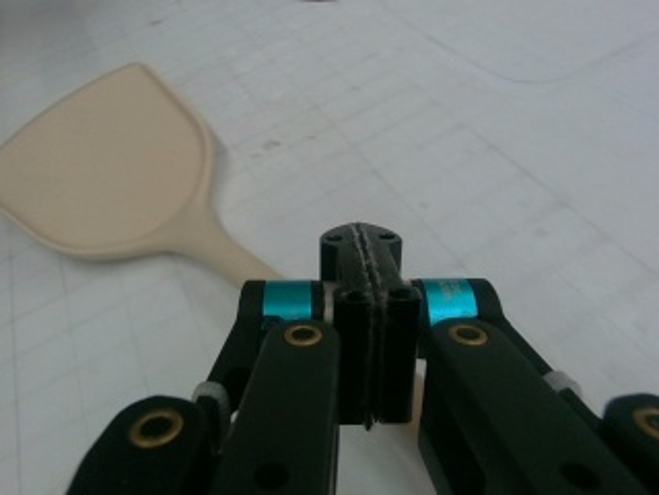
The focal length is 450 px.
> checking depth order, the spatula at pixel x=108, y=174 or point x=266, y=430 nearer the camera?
Point x=266, y=430
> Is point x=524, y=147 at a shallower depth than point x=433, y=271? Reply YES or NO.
NO
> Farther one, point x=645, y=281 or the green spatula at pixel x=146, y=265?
No green spatula visible
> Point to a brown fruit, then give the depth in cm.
No brown fruit in view
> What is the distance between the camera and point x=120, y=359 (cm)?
16.3 centimeters
